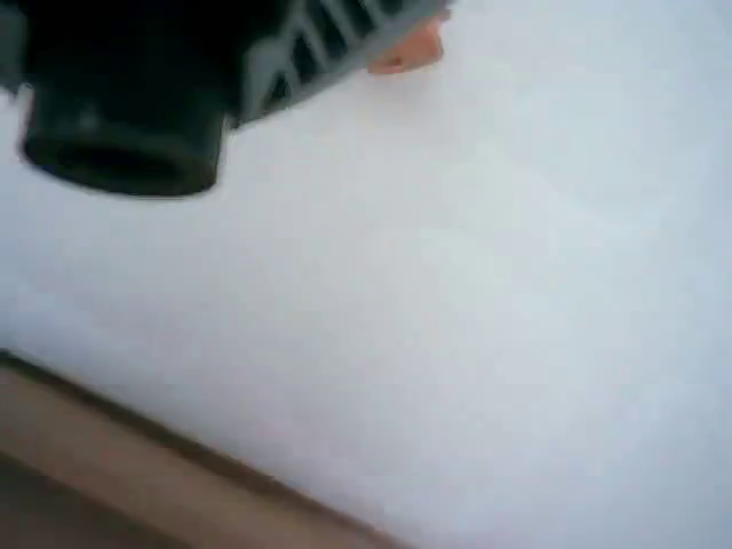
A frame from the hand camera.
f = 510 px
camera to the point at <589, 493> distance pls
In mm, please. About 219 mm.
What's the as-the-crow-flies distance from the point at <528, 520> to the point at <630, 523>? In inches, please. Approximately 1.7 in.
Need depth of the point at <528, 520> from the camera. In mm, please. 218 mm from the camera.
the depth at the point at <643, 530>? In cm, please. I'd estimate 21.6 cm.
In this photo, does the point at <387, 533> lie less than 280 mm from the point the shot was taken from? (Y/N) Y
